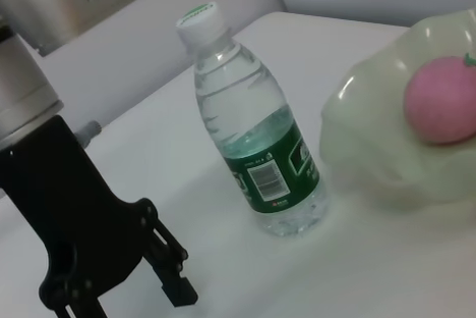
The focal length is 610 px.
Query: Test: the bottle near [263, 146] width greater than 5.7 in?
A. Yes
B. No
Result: B. No
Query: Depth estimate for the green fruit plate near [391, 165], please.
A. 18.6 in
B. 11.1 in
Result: A. 18.6 in
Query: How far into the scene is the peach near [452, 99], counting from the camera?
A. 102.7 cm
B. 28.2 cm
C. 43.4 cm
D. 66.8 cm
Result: C. 43.4 cm
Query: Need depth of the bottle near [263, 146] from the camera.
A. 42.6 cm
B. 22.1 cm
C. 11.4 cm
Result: A. 42.6 cm
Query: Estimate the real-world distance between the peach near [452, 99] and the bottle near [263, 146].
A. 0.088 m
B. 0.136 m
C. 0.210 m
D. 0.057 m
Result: B. 0.136 m
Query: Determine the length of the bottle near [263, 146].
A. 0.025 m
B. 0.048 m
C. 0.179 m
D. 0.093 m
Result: C. 0.179 m
